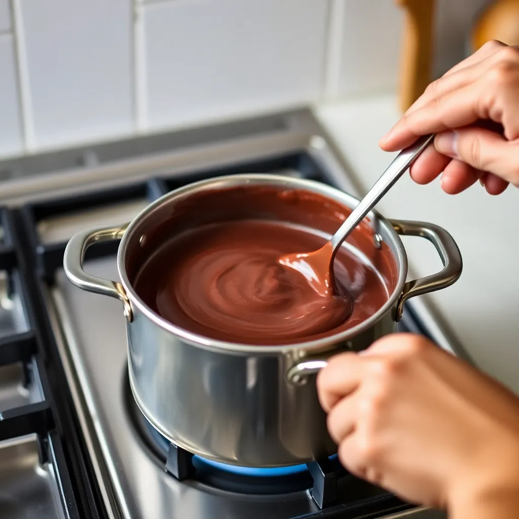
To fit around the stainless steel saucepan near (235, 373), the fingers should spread 0.170 m.
